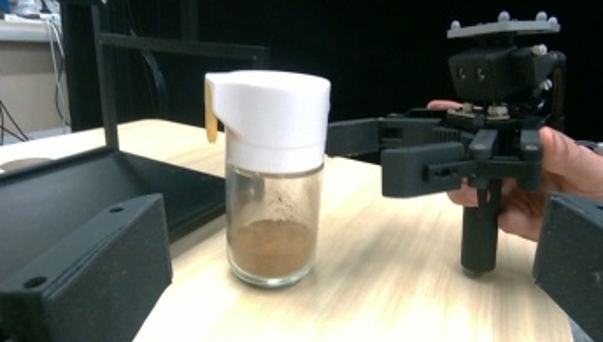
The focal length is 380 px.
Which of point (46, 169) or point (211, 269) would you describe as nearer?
point (211, 269)

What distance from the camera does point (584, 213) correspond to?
0.258ft

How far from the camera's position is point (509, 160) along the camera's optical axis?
0.612 ft

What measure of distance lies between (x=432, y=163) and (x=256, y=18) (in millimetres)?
1107

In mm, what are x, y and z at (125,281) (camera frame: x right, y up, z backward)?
(-34, -22, -75)

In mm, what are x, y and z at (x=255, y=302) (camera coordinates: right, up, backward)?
(-26, -74, -213)

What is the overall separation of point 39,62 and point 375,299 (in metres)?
1.76

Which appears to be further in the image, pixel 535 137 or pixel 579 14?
pixel 579 14

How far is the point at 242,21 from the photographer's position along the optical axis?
3.907 ft

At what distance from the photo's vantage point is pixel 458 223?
0.32 metres

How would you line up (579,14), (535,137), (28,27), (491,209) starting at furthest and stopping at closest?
(28,27) → (579,14) → (491,209) → (535,137)

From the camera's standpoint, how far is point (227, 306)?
20.9cm

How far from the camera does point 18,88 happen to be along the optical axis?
149.8cm

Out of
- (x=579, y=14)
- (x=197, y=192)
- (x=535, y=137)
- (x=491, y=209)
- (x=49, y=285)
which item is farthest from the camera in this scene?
(x=579, y=14)

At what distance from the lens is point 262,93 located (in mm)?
188

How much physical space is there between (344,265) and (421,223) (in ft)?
0.33

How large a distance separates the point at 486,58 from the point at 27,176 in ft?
1.23

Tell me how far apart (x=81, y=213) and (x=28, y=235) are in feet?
0.12

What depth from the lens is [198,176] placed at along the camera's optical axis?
363 millimetres

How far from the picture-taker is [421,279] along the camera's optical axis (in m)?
0.24

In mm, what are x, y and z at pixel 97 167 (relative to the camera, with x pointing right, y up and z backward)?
(-195, 3, -374)

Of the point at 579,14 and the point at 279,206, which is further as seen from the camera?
the point at 579,14

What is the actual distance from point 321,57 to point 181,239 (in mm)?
916
